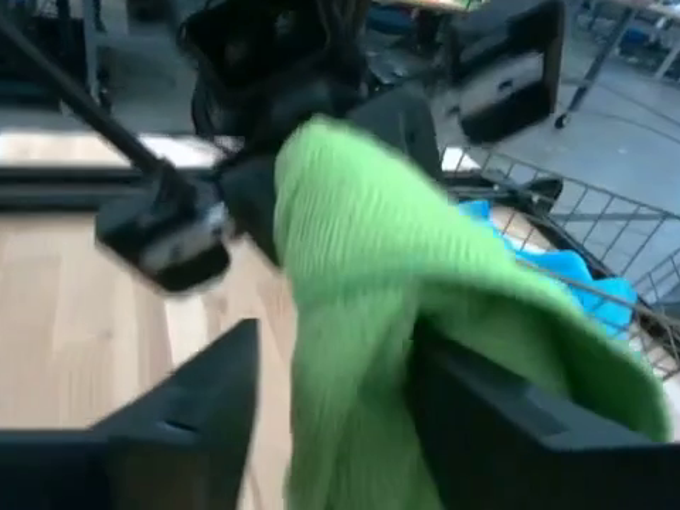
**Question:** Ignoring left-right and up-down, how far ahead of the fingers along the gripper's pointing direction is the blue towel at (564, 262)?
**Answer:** 33.2 cm

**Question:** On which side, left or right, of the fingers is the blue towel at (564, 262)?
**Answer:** right

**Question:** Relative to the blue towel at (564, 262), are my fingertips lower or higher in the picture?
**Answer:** lower

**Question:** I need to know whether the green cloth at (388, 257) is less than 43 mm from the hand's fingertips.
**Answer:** yes

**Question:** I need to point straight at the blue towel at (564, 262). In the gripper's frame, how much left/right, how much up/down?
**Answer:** 26.4 cm to the right and 11.1 cm down

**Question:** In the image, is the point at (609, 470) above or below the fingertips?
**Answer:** below

